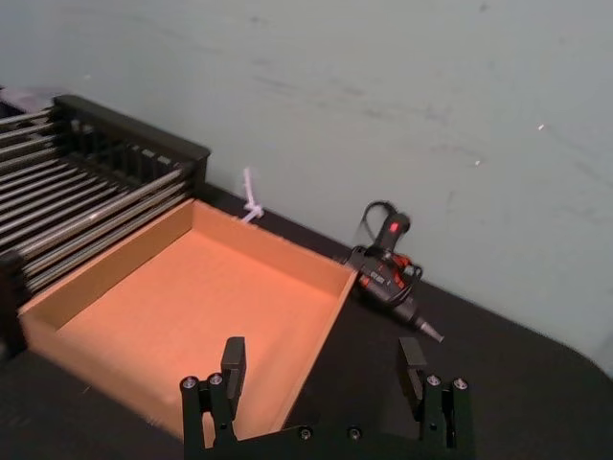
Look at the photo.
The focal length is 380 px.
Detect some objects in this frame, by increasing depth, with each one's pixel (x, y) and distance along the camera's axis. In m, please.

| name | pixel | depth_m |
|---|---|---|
| orange wooden tray | [160, 307] | 0.334 |
| black heat gun | [389, 278] | 0.385 |
| black roller conveyor | [79, 175] | 0.452 |
| white zip tie | [255, 210] | 0.478 |

